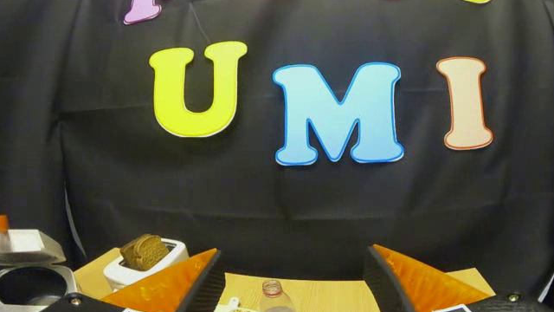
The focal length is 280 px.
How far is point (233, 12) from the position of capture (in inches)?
31.31

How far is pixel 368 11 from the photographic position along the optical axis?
71.8 cm

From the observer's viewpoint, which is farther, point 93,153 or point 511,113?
point 93,153

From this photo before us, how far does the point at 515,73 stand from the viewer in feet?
2.002

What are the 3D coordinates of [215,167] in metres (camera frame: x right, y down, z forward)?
(-0.186, 0.042, 0.833)

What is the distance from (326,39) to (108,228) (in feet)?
3.470

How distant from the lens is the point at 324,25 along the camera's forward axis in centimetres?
75.1

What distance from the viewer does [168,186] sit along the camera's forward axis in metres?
0.861

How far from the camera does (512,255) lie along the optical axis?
619 millimetres

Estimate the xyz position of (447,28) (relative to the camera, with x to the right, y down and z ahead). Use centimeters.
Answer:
(52.4, -43.8, 66.3)

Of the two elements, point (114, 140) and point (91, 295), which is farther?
point (114, 140)

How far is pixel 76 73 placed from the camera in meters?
0.799

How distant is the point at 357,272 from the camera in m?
0.764

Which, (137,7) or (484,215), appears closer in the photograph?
(484,215)

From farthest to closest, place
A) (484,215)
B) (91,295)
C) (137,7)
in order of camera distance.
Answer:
(137,7), (484,215), (91,295)

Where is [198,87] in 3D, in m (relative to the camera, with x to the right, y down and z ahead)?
(-0.245, -0.234, 0.825)

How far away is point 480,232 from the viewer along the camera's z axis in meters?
0.666

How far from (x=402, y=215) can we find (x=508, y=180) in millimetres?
369

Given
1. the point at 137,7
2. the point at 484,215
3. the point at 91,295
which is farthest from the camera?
the point at 137,7

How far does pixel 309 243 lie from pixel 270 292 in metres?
0.411

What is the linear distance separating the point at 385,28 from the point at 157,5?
2.584 ft

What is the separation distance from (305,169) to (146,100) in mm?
569

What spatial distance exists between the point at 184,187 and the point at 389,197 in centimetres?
61.4
